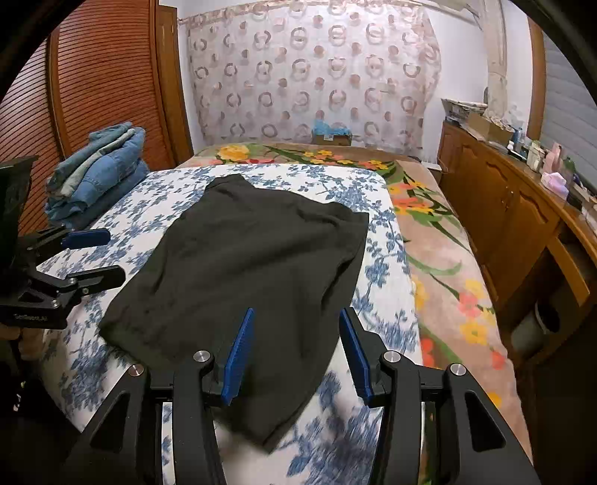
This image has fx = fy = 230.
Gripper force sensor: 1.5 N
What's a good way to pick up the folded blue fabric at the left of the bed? Lift it from underneath, keeping it folded.
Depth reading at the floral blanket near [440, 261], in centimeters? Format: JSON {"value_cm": 55.0}
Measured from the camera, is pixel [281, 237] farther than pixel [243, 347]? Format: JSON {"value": true}
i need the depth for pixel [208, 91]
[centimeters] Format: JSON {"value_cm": 177.0}
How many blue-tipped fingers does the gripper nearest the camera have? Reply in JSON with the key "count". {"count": 2}
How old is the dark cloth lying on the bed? I can't tell the cloth's age from a photo.
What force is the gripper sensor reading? 1.5 N
